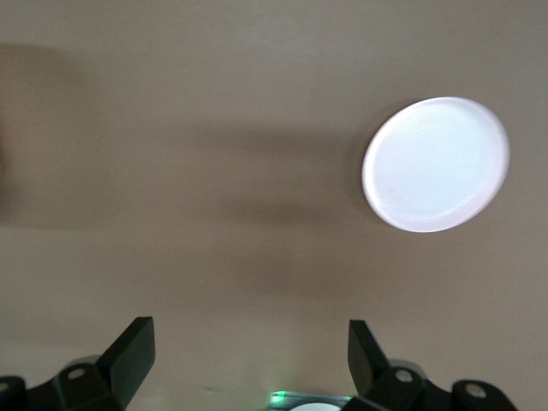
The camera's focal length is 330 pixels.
[request] How far off is the pink plate at (437, 163) from whoever took this picture? (Unit: millimetres)
[reply] 456
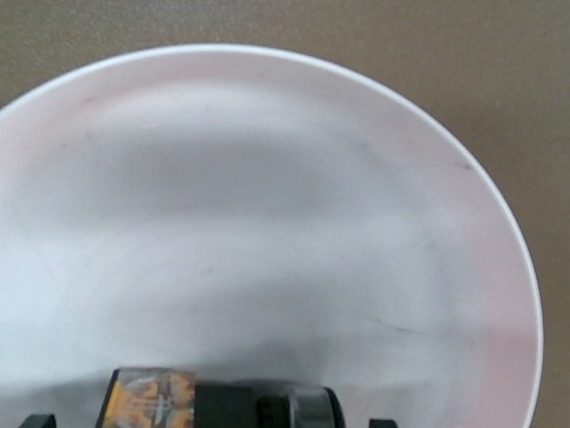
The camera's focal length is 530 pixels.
[request] How far off is pixel (95, 177) from whoever took this picture? (Unit: millimetres)
[reply] 141
